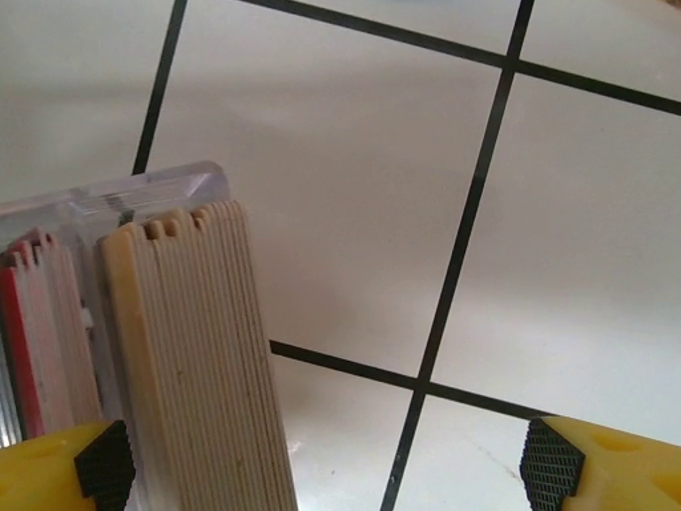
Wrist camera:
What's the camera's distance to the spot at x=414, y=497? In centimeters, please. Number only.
16.4
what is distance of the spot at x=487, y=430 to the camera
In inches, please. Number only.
6.4
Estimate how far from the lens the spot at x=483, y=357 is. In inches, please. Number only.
6.4
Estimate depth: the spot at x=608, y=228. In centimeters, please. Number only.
16.1
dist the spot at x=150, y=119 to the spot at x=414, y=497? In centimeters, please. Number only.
14.1
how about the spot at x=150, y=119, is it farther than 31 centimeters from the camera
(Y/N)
N
